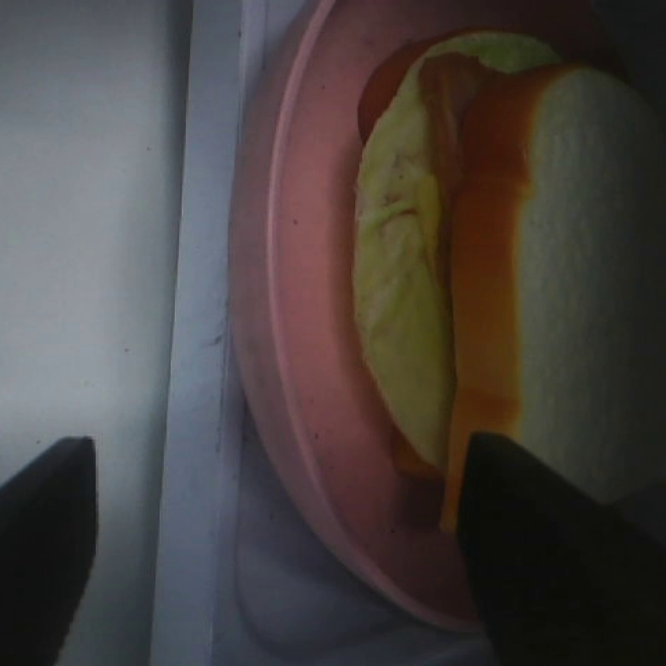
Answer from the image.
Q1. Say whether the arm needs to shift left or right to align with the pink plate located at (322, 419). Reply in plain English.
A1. Pretty sure it's right.

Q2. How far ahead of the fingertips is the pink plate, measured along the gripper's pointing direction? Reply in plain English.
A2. I'd say 6.6 centimeters.

